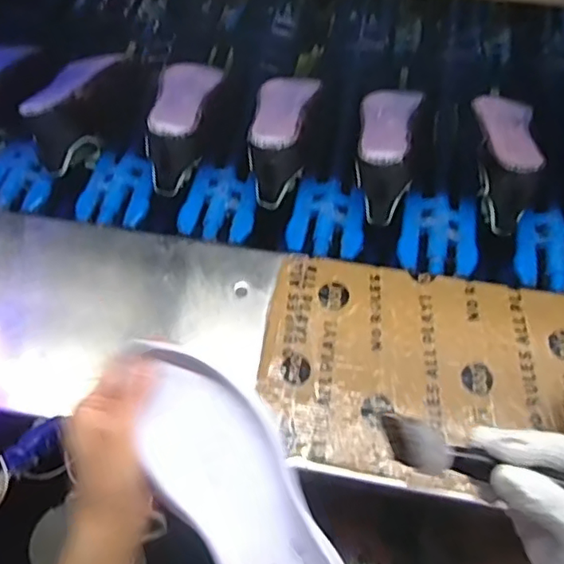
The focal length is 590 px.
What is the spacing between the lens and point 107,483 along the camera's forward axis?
1.288ft

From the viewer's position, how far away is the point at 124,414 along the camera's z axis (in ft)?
1.341

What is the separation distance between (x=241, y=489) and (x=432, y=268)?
0.389 m

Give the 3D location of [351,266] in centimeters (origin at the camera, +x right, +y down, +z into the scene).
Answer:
(7.8, -1.7, 66.2)

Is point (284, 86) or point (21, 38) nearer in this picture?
point (284, 86)

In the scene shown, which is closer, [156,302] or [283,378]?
[283,378]

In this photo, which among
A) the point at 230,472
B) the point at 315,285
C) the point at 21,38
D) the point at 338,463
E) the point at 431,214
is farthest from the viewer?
the point at 21,38

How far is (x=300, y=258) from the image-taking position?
664 mm

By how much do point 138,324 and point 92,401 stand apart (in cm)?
25.0

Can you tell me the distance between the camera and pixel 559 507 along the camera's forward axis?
13.59 inches

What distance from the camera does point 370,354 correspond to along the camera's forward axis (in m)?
0.608

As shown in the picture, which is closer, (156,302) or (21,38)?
(156,302)

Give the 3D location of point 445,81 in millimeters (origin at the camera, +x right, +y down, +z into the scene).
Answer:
(240, -294, 864)

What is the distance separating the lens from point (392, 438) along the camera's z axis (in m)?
0.381

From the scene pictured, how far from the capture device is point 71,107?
29.30 inches

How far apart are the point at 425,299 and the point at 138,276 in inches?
12.77

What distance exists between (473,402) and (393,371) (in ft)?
0.271

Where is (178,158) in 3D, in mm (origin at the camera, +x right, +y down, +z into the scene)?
(-132, -157, 751)

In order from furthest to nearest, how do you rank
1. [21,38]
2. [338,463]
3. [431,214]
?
[21,38], [431,214], [338,463]

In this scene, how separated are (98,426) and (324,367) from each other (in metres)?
0.263

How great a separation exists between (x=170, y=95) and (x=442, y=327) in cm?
44.1

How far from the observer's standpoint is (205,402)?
0.427 m

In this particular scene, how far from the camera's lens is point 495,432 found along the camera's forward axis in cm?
37.6
